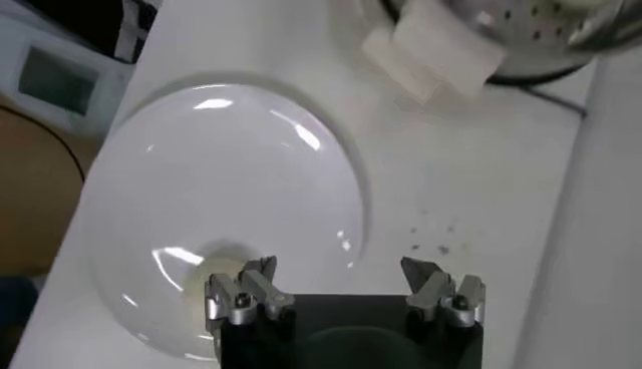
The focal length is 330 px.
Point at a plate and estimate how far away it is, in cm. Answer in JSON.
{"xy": [222, 186], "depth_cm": 39.8}
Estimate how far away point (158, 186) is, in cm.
38.3
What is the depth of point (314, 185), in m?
0.411
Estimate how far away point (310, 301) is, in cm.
16.4
